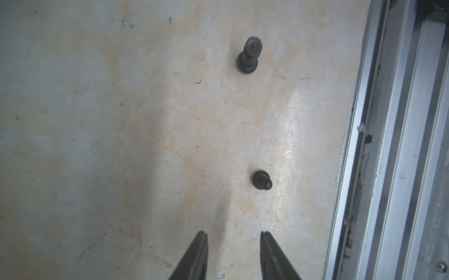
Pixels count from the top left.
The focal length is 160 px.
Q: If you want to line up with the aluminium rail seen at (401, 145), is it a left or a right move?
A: right
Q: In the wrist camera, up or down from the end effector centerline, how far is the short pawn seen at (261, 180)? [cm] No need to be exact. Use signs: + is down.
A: -1
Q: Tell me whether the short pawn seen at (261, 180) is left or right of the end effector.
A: right
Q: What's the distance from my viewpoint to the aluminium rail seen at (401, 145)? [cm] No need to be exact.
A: 14
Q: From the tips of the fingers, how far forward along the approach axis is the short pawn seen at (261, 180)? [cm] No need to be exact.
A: 3
